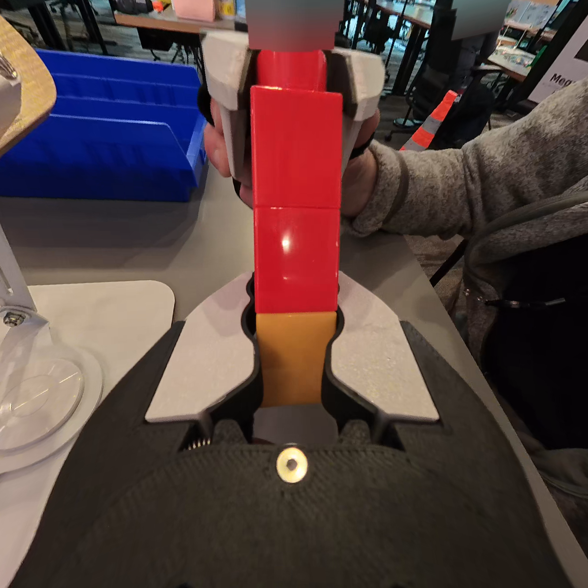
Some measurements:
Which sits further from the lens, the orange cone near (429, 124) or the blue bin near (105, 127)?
The orange cone.
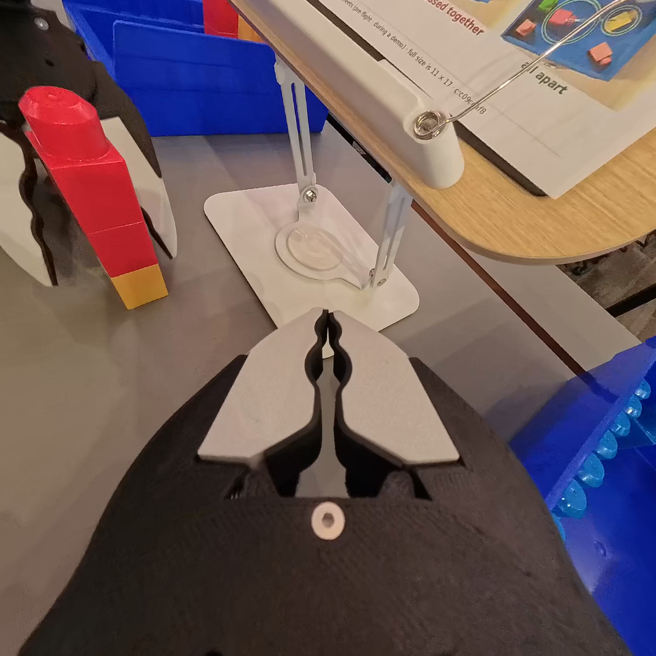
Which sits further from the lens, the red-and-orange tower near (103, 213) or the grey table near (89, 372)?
The grey table.
